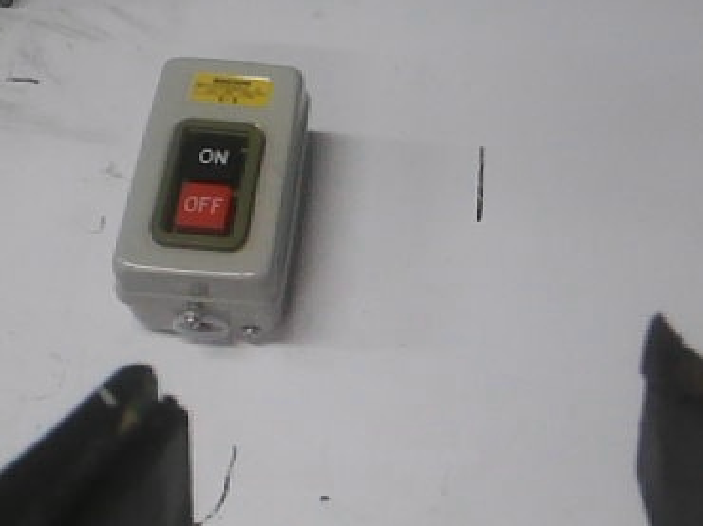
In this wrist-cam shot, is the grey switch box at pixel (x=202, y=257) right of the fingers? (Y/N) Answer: N
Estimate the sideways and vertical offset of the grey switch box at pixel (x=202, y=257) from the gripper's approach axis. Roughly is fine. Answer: 7 cm left, then 7 cm down.
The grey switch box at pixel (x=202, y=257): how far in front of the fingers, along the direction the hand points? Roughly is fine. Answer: 19 cm.
